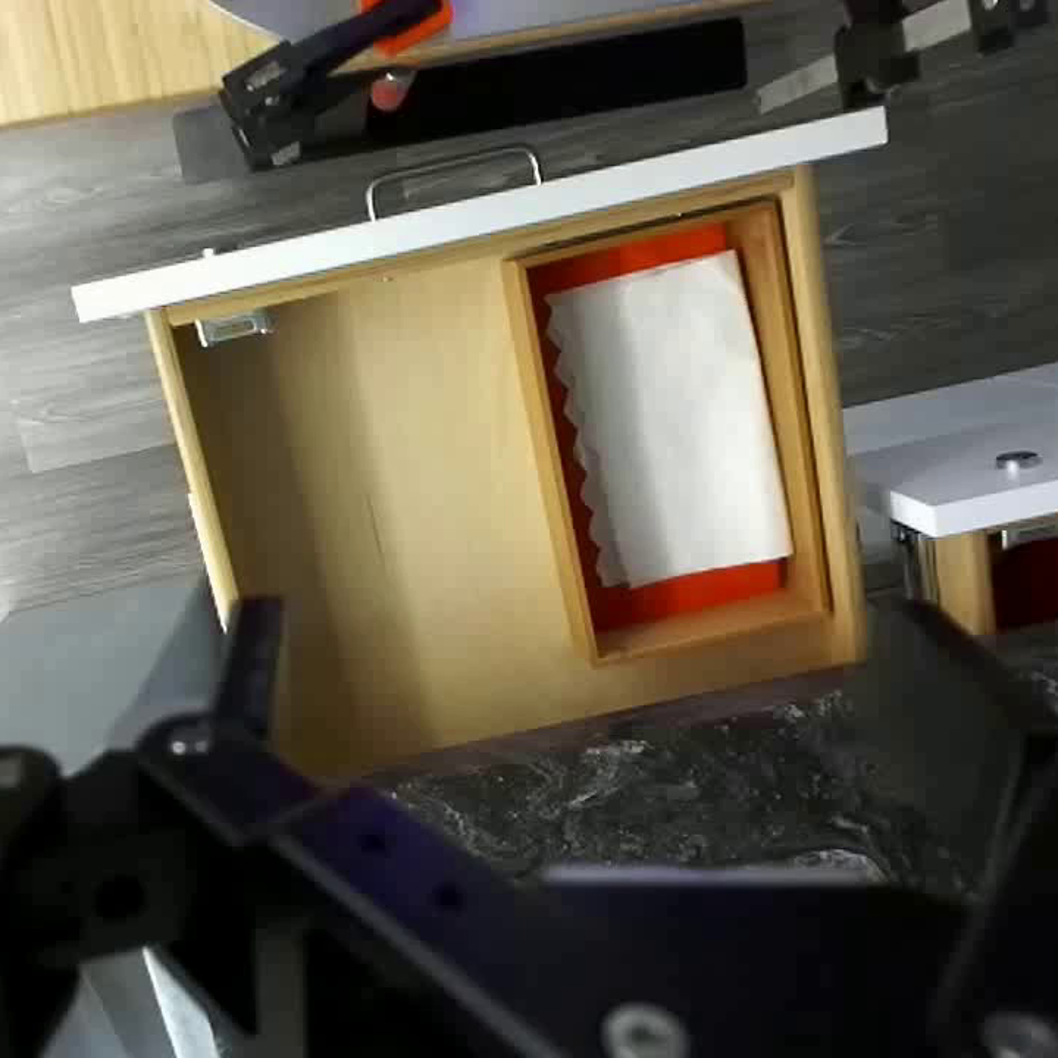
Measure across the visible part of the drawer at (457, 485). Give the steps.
Physical size ≈ 38.6 cm
Opposite edges: (199, 532), (838, 417)
Size in the image = √((838 - 199)² + (532 - 417)²) = 649 px
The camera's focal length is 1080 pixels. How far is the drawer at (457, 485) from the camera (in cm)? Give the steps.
Depth = focal length · physical size / size in the image = 1080 · 38.6 / 649 = 64.2 cm
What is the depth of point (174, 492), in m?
1.45
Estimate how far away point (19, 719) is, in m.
0.97
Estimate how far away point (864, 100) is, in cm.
57.9
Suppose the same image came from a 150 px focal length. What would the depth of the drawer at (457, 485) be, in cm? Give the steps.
Depth = focal length · physical size / size in the image = 150 · 38.6 / 649 = 8.9 cm
